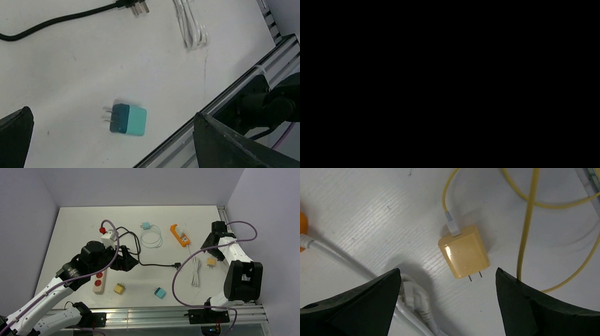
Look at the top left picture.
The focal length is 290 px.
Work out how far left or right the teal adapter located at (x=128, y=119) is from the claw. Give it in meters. 0.011 m right
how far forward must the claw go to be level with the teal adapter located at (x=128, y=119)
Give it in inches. 5.4 in
